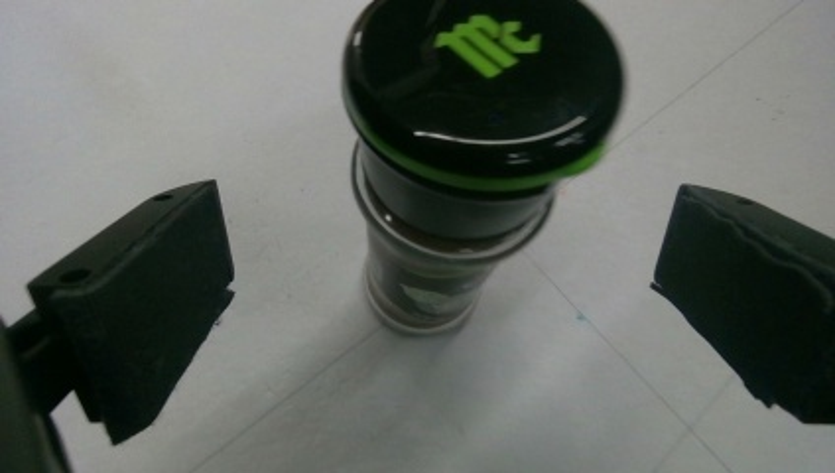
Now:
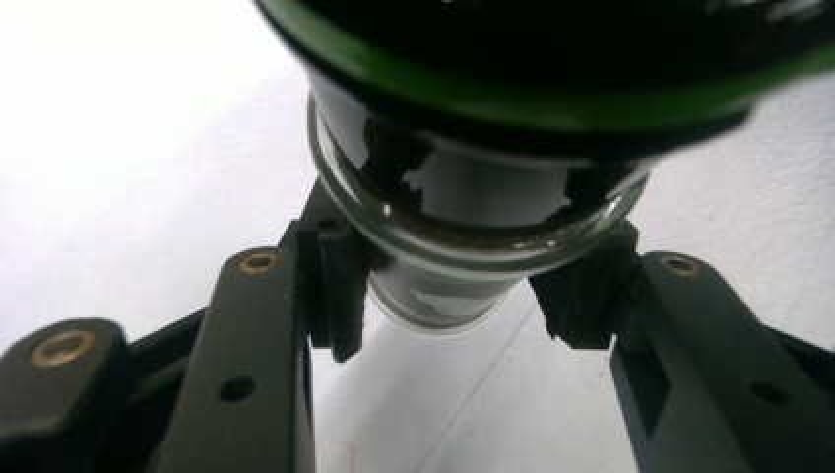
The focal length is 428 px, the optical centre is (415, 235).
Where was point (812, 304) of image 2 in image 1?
out of view
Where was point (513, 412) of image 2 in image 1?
[696, 126]
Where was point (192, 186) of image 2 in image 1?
out of view
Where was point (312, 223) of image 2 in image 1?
on the gripper
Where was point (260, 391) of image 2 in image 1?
on the gripper
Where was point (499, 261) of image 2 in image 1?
moved
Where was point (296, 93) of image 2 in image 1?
out of view
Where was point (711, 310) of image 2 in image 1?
on the gripper
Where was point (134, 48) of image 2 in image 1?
out of view
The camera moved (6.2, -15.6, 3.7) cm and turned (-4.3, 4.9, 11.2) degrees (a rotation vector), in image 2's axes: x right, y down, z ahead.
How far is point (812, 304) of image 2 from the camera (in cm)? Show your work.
Same point in image 1: out of view, so can't triangulate
Depth ≈ 18.9 cm
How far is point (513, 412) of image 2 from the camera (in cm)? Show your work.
Same point in image 1: (696, 126)
Lens distortion: small
Corrected for the turn = (696, 126) rotated by (4.3, -4.9, -11.2) degrees = (625, 49)
Disparity in y = 49 - 412 = -363 px
Pixels from centre = 49 - 235 = -186 px
Depth = (focal length * move down - pixels from centre * move ahead) / disparity = (428 * (-15.6) - (-186) * 3.7) / (-363) = (-6676.8 - (-688.2)) / (-363) = -5988.6 / (-363) = 16.5 cm
